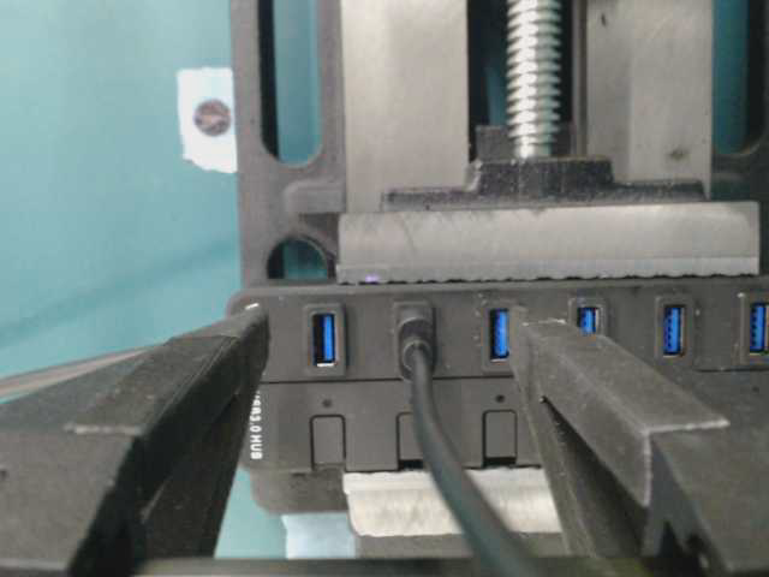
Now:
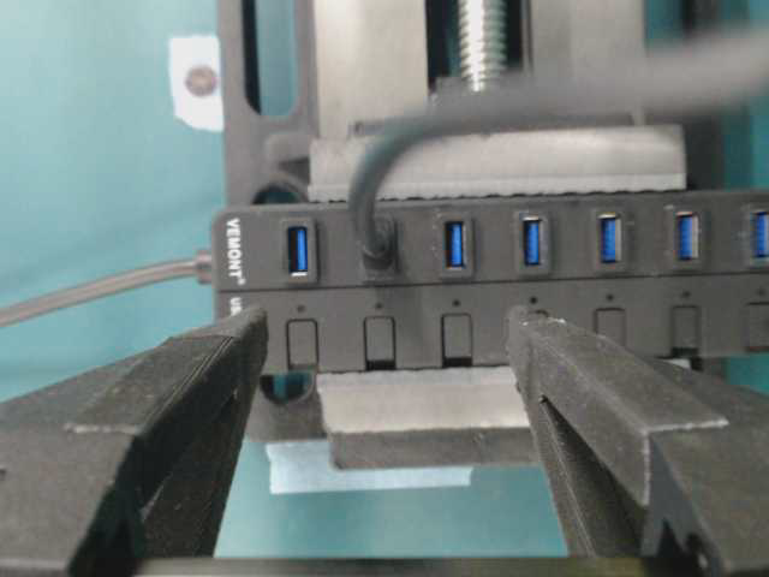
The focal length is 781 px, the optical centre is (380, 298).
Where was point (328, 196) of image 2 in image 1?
[358, 277]
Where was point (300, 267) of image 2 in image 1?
[327, 357]
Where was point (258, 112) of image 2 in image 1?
[277, 157]
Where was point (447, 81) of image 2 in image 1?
[488, 130]
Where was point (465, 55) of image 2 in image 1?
[514, 113]
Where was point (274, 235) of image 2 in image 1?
[298, 322]
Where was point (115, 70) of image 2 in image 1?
[117, 105]
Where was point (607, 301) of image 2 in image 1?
hidden
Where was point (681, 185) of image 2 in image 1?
[755, 270]
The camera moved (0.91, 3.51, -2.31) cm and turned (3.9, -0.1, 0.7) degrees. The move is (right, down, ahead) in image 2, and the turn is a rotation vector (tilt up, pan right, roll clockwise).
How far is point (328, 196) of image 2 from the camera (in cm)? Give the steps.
Match in image 1: (358, 277)
Lens distortion: small
Without the rotation = (358, 277) rotated by (-3.9, 0.1, -0.7) degrees = (359, 330)
Shift in y = 330 - 196 = 134 px
Pixels from centre = 330 - 298 = 32 px
Depth = (focal length * move down - pixels from centre * move ahead) / shift = (781 * 3.51 - 32 * (-2.31)) / 134 = (2741.31 - (-73.92)) / 134 = 2815.23 / 134 = 21.0 cm
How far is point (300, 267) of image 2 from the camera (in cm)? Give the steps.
Match in image 1: (327, 357)
Lens distortion: small
Without the rotation = (327, 357) rotated by (-3.9, 0.1, -0.7) degrees = (329, 411)
Shift in y = 411 - 267 = 144 px
Pixels from centre = 411 - 298 = 113 px
Depth = (focal length * move down - pixels from centre * move ahead) / shift = (781 * 3.51 - 113 * (-2.31)) / 144 = (2741.31 - (-261.03)) / 144 = 3002.34 / 144 = 20.8 cm
